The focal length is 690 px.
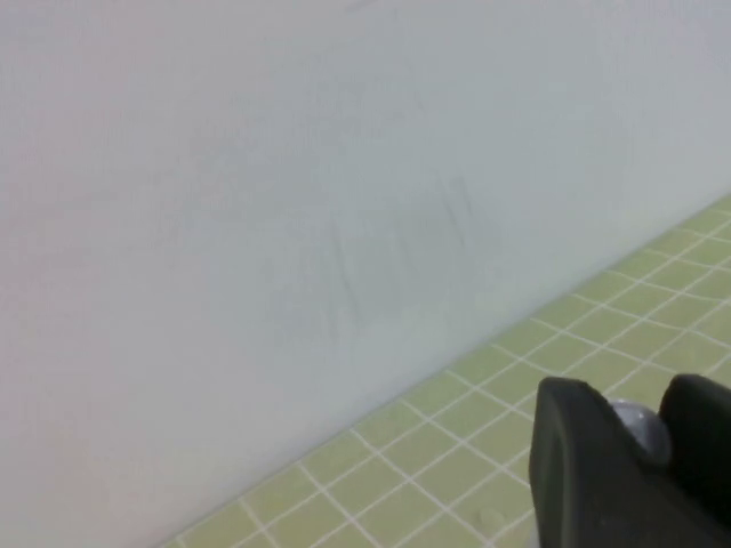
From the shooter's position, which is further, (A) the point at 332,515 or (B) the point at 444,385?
(B) the point at 444,385

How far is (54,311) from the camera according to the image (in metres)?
0.413

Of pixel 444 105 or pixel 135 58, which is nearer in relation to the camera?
pixel 135 58

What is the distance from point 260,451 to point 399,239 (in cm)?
19.1

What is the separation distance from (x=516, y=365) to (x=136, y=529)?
30.8 cm

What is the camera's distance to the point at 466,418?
1.695 ft

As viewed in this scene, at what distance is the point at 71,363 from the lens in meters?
0.427

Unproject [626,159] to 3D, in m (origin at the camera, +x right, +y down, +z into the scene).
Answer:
(0.244, -0.113, 0.634)

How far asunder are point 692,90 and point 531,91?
202mm

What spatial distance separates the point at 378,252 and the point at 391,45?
14.8 centimetres

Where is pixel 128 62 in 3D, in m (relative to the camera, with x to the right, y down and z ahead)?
(-0.132, -0.127, 0.400)

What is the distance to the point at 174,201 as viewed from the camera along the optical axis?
432 mm

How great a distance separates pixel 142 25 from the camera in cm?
39.9

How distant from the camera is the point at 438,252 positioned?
0.552 metres

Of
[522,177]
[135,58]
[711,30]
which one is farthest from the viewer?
[711,30]

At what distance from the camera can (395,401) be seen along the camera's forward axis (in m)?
0.560

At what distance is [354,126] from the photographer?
1.592 ft

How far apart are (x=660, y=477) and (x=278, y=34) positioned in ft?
1.349

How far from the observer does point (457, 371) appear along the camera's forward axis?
572 mm

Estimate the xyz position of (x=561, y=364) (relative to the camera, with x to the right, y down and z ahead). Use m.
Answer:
(0.158, 0.064, 0.542)

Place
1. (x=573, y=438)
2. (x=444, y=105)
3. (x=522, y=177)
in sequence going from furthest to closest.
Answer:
1. (x=522, y=177)
2. (x=444, y=105)
3. (x=573, y=438)

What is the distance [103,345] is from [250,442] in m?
0.135

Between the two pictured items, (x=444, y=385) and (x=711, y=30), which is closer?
(x=444, y=385)
